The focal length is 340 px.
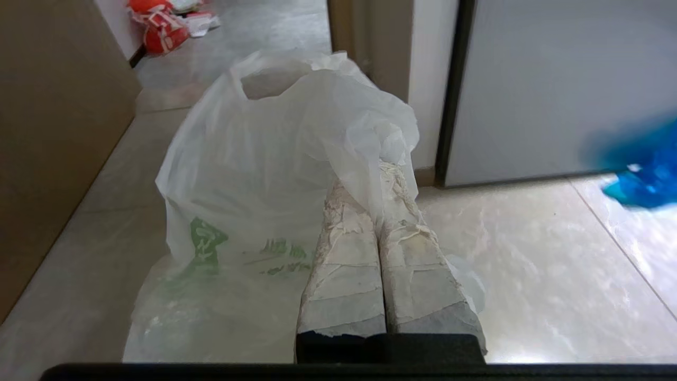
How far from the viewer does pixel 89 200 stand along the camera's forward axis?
3.811 feet

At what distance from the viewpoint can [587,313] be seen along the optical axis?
2.513 ft

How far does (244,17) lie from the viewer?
2336 mm

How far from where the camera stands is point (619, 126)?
36.61 inches

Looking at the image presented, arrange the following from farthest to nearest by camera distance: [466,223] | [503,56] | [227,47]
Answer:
[227,47], [466,223], [503,56]

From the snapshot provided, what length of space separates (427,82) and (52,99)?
1168mm

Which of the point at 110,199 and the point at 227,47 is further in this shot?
the point at 227,47

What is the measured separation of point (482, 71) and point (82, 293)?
1.162m

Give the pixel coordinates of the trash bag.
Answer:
[264, 159]

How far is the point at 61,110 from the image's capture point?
111.7 cm

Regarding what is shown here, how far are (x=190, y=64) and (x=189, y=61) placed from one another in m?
0.038

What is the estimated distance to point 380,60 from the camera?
1154 millimetres

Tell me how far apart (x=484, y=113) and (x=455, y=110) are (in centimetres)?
7.6

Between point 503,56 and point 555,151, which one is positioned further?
point 555,151

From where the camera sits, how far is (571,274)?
83.2 centimetres

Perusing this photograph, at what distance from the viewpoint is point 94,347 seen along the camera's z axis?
2.639 ft

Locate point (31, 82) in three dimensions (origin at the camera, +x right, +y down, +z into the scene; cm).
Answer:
(-92.7, -33.3, 102.0)

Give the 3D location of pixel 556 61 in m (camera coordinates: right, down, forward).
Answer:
(0.496, -0.302, 0.773)
